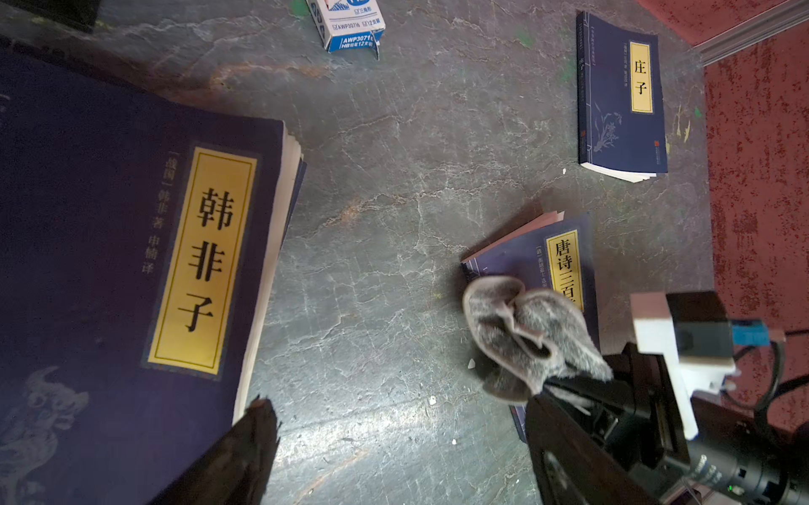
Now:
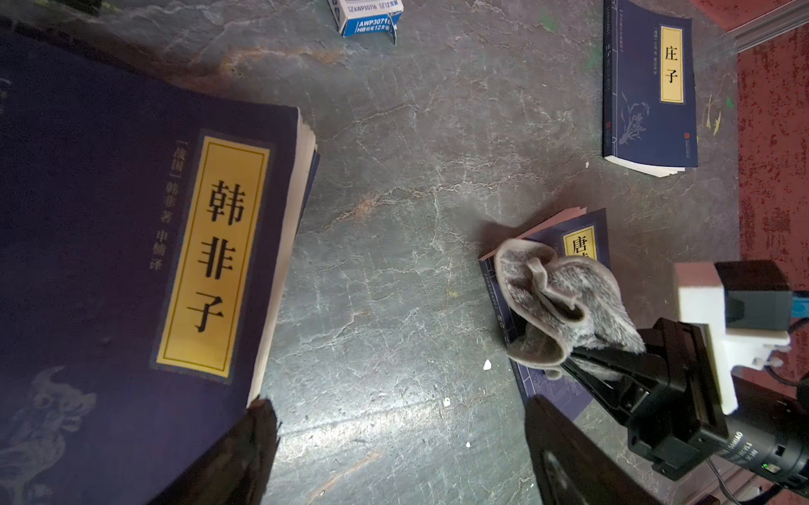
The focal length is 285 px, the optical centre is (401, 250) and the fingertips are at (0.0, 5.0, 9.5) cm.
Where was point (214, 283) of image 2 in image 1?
[204, 285]
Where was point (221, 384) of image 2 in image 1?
[211, 381]
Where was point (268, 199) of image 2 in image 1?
[256, 206]
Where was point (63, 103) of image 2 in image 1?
[60, 117]
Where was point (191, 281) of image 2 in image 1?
[181, 283]
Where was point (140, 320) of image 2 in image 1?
[132, 321]
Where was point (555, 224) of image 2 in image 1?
[534, 230]
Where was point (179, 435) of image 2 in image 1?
[170, 431]
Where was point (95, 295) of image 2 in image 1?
[89, 297]
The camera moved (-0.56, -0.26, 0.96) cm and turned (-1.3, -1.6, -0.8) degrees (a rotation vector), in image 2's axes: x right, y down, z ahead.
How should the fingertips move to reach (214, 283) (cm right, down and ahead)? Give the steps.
Same point in image 1: (204, 285)
Lens distortion: small
Without the rotation = (204, 285) rotated by (1.3, 1.6, 0.8) degrees = (216, 275)
Disparity in y = 275 - 283 = -8 px, too small to triangulate
Depth ~ 12.1 cm
Right of the camera = (x - centre x) * depth / focal length = (214 - 401) * 12.1 / 285 = -7.9 cm
Down from the camera = (y - centre y) * depth / focal length = (283 - 250) * 12.1 / 285 = 1.4 cm
Offset = (right, down, depth) - fingertips = (-7.9, 1.4, 12.1) - (0.0, 5.0, 9.5) = (-7.9, -3.6, 2.6) cm
Is that point where the fingertips would close? no
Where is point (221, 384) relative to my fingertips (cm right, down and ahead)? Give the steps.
Same point in image 1: (211, 381)
Lens distortion: small
Without the rotation = (211, 381) rotated by (1.3, 1.6, 0.8) degrees = (222, 368)
Disparity in y = 368 - 384 = -16 px
Pixels from centre = 368 - 250 = 118 px
Depth = (focal length * move down - pixels from centre * move ahead) / disparity = (285 * (-0.26) - 118 * 0.96) / (-16) = (-74.1 - 113.28) / (-16) = -187.38 / (-16) = 11.7 cm
Right of the camera ~ -7.4 cm
Down from the camera ~ 5.2 cm
Offset = (right, down, depth) - fingertips = (-7.4, 5.2, 11.7) - (0.0, 5.0, 9.5) = (-7.4, 0.2, 2.2) cm
Is that point where the fingertips would close? no
